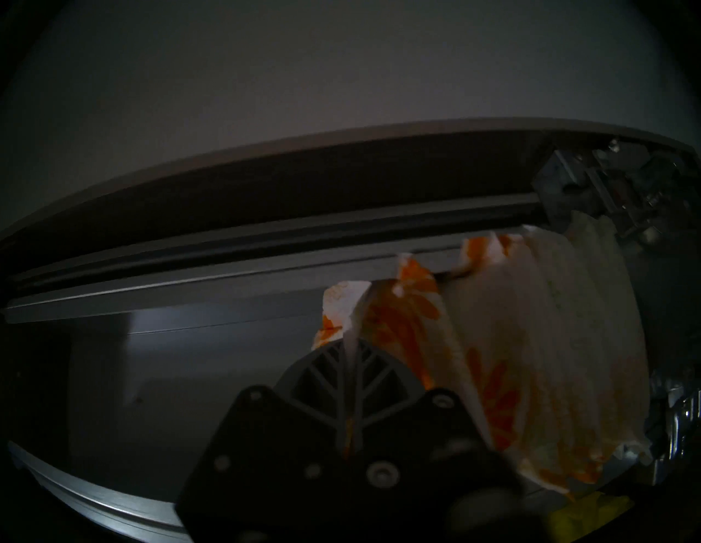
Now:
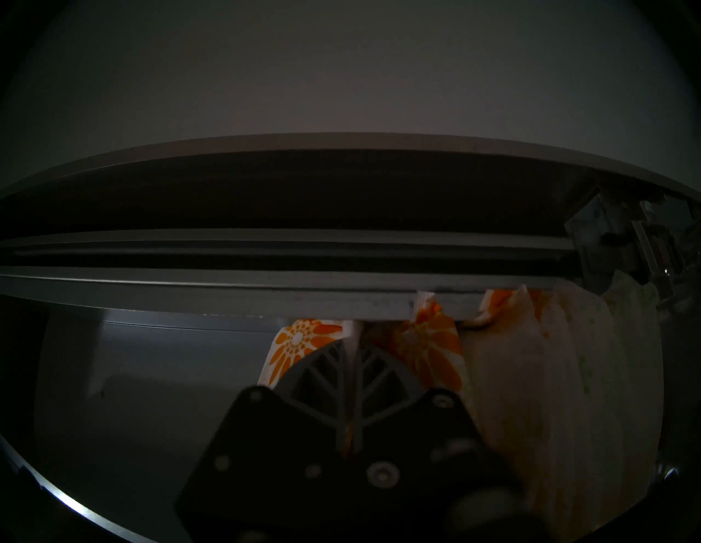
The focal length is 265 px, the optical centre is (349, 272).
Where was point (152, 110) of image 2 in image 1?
[143, 134]
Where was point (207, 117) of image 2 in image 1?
[197, 133]
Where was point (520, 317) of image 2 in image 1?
[491, 258]
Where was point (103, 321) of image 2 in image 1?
[129, 334]
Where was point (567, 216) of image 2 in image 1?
[530, 175]
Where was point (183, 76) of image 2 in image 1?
[166, 98]
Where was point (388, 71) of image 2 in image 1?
[356, 67]
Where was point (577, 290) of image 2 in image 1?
[540, 232]
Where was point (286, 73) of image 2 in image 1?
[263, 82]
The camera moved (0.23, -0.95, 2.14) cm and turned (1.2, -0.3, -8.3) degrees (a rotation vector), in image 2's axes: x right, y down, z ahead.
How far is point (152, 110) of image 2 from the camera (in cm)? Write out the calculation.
Match in image 1: (143, 134)
Lens distortion: too large to triangulate
Depth ≈ 21.7 cm
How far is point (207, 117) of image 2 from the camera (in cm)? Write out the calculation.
Match in image 1: (197, 133)
Lens distortion: too large to triangulate
Depth ≈ 20.5 cm
